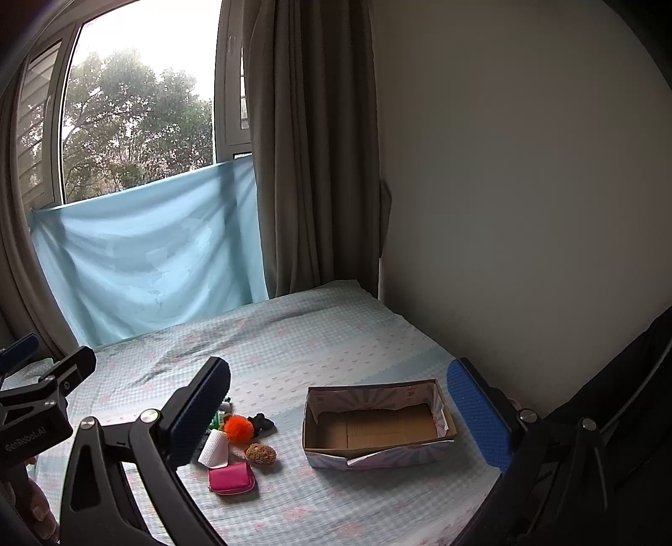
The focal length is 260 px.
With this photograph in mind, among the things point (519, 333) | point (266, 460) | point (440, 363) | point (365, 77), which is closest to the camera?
point (266, 460)

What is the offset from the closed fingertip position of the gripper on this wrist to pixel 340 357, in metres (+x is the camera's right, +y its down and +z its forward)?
(0.007, 0.173, 0.625)

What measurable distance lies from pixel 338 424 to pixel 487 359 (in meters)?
0.518

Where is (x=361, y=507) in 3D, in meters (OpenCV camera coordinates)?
(0.045, 0.418, 0.358)

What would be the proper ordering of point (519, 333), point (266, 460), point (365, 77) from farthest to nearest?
point (365, 77)
point (519, 333)
point (266, 460)

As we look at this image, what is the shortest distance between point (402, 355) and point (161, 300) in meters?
1.083

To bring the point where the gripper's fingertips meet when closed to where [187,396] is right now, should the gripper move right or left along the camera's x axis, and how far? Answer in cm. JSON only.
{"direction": "left", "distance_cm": 5.6}

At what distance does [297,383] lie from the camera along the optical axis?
26.34 inches

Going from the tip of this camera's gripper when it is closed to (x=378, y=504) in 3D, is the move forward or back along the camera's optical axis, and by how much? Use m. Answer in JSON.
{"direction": "forward", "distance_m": 0.230}

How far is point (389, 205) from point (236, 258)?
73.8 centimetres

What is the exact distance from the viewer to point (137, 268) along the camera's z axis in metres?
0.915

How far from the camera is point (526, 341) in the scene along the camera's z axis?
564 mm

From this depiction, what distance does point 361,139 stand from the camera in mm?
958

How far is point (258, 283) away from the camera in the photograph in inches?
47.47

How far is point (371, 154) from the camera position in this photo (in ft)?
3.210

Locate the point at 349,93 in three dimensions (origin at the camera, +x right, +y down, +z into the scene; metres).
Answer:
(0.047, -0.793, 0.837)

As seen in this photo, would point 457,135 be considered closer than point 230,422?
No

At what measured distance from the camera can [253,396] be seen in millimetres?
625

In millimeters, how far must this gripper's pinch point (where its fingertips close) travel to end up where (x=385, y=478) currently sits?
459

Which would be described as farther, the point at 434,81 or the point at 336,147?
the point at 336,147

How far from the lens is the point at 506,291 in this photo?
61.2cm

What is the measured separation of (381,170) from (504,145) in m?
0.601

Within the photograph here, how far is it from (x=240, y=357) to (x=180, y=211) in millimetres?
691

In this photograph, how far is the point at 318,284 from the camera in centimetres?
118.7

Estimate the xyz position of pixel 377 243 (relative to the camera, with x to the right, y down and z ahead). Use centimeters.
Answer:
(17.8, -19.8, 113.8)

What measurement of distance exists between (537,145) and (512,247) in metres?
0.282

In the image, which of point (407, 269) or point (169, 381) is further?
point (407, 269)
